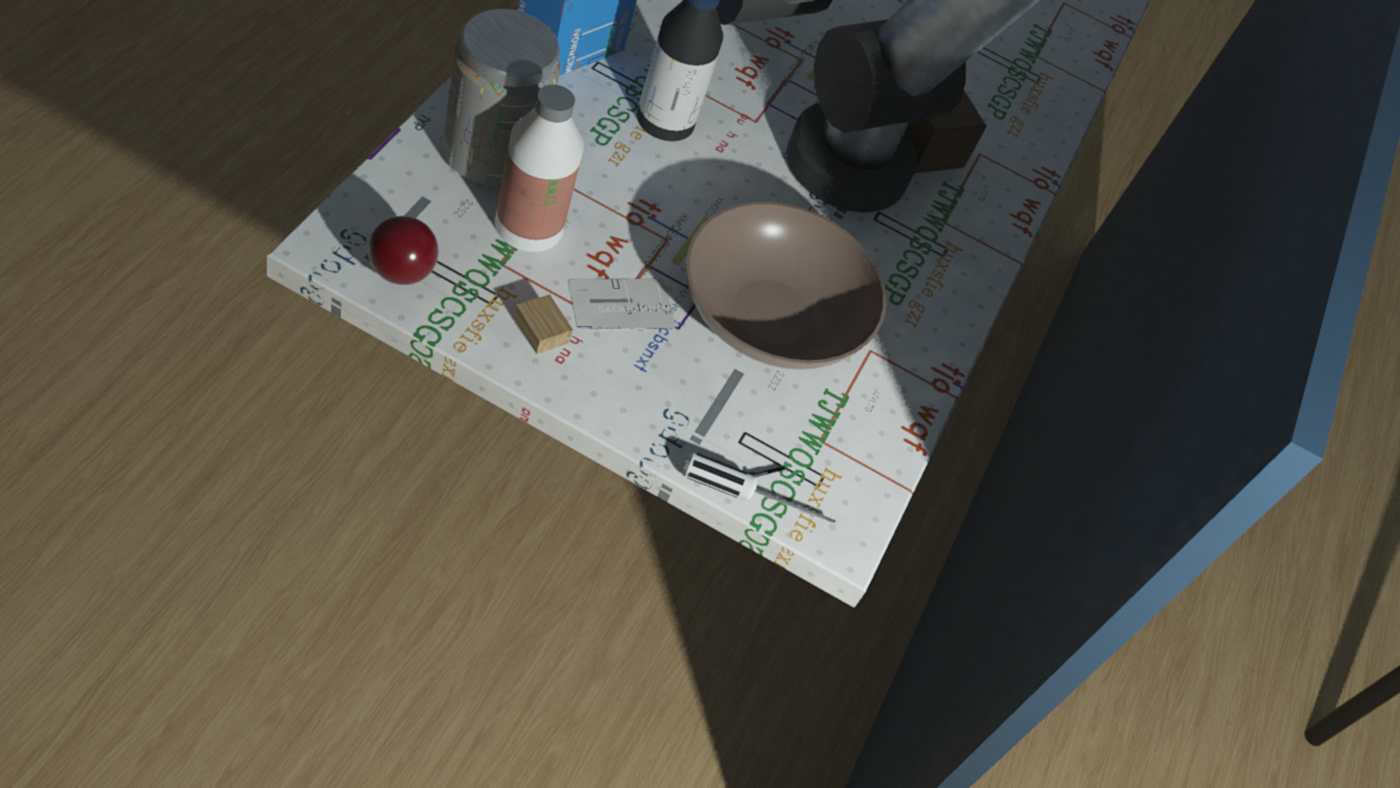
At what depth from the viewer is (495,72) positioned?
3.815 feet

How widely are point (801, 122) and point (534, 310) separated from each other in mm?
355

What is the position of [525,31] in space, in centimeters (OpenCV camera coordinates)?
(-14.6, -30.4, 119.7)

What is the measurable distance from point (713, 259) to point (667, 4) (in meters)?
0.36

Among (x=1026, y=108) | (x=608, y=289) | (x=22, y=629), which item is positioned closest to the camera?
(x=608, y=289)

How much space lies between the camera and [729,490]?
112.5cm

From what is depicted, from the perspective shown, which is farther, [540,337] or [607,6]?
[607,6]

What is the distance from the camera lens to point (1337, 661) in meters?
2.09

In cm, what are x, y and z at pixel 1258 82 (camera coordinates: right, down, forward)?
(63.4, -35.3, 162.1)

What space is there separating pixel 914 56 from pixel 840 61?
0.278 feet

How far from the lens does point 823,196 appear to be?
4.428 ft

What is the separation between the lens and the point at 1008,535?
1.61m

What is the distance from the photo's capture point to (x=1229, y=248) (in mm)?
1279

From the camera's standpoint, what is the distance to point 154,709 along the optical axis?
164.3cm

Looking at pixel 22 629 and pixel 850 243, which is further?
pixel 22 629

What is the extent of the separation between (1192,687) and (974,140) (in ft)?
3.24

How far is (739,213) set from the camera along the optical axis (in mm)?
1264
